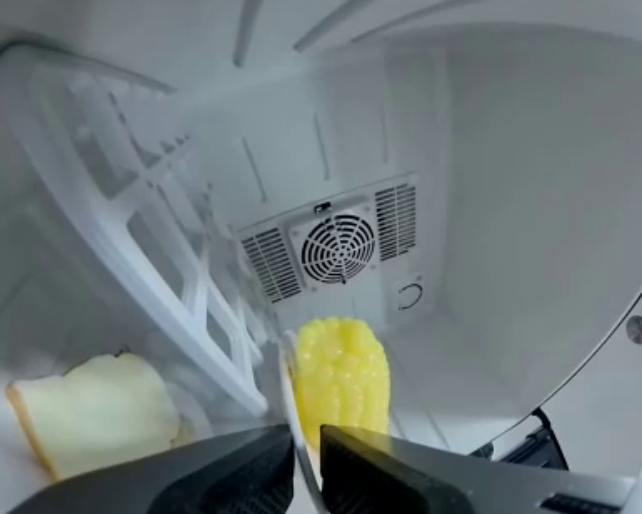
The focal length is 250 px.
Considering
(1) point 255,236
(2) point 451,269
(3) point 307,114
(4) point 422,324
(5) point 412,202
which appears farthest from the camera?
(4) point 422,324

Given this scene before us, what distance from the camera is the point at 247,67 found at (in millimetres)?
153

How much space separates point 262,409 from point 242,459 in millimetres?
33

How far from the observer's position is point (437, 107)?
0.693ft

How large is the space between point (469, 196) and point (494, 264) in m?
0.07

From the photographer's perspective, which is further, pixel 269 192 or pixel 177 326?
pixel 269 192

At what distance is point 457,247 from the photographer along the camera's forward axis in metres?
0.28

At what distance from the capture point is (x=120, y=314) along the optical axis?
20.9 centimetres

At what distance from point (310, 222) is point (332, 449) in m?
0.18

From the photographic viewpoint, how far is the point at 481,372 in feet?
0.87

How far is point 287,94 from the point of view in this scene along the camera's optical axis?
0.17m

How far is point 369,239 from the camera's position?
25.9 cm

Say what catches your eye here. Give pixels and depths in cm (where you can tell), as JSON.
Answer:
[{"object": "white wire shelf", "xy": [155, 256]}, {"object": "pale yellow wedge-shaped slice", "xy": [95, 413], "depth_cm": 11.2}]

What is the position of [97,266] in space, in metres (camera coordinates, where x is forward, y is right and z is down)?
(0.180, -0.200, 0.001)

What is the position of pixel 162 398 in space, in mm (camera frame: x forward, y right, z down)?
(179, -143, 123)

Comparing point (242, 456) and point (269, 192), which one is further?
point (269, 192)

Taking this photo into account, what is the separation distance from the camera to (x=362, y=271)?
0.29 meters

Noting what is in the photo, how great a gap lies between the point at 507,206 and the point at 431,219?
0.304ft
